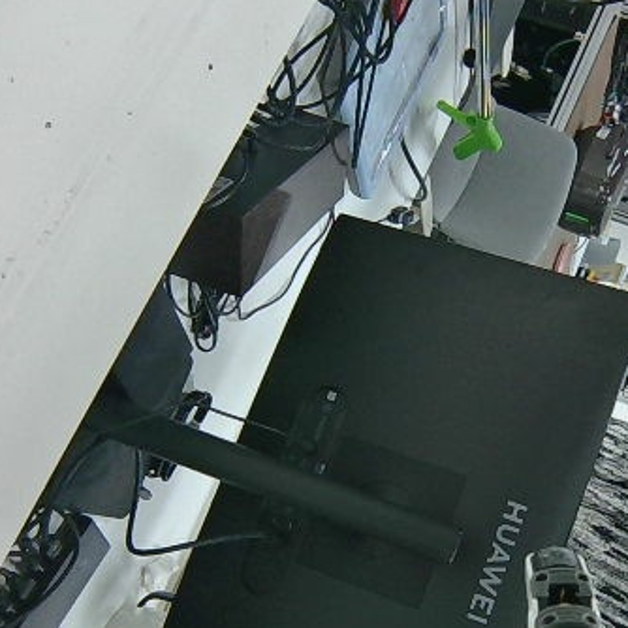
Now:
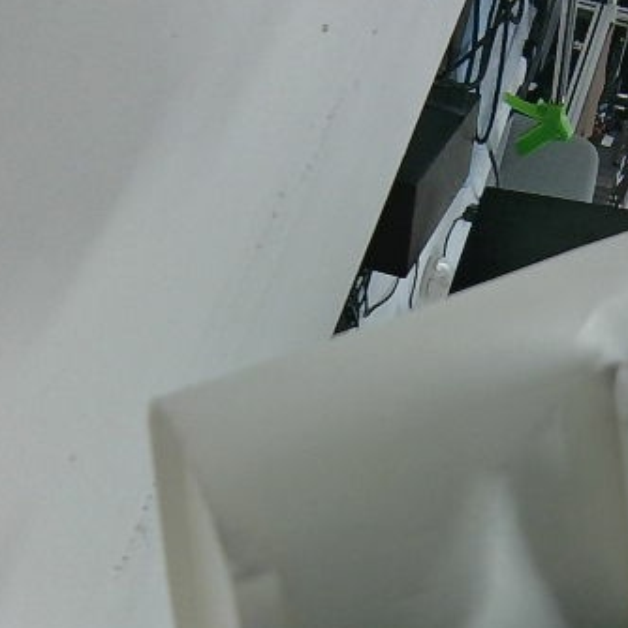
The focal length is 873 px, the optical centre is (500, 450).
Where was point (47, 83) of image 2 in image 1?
out of view
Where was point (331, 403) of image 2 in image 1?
out of view
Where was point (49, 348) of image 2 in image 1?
out of view
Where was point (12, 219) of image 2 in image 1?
out of view
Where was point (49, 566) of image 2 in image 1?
out of view
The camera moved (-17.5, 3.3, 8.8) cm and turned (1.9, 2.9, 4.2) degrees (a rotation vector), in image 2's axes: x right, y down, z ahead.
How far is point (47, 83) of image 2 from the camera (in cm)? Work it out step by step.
Match in image 1: out of view, so can't triangulate
Depth ≈ 25.0 cm
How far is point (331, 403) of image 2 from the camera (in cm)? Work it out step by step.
Match in image 1: out of view, so can't triangulate
Depth ≈ 13.1 cm
